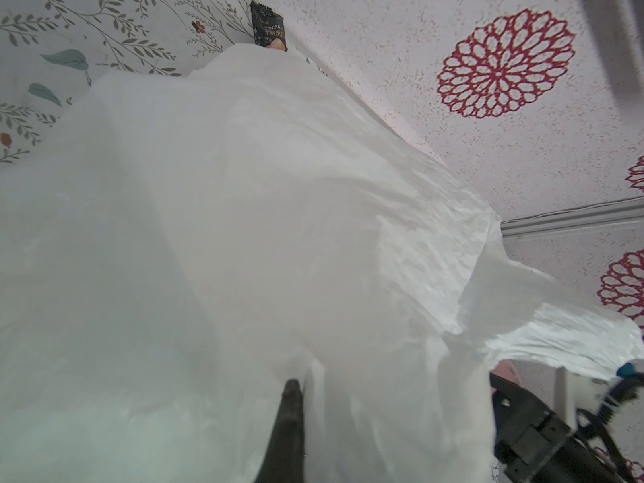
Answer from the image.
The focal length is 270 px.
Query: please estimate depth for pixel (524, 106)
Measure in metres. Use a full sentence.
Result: Pixel (524, 106) is at a depth of 0.480 metres.
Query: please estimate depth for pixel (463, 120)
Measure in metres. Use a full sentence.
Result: Pixel (463, 120) is at a depth of 0.528 metres.
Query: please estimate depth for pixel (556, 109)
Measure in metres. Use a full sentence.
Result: Pixel (556, 109) is at a depth of 0.475 metres.
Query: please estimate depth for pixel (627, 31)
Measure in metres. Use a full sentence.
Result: Pixel (627, 31) is at a depth of 0.367 metres.
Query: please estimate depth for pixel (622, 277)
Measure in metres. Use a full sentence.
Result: Pixel (622, 277) is at a depth of 0.625 metres.
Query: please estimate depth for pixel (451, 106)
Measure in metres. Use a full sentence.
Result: Pixel (451, 106) is at a depth of 0.506 metres.
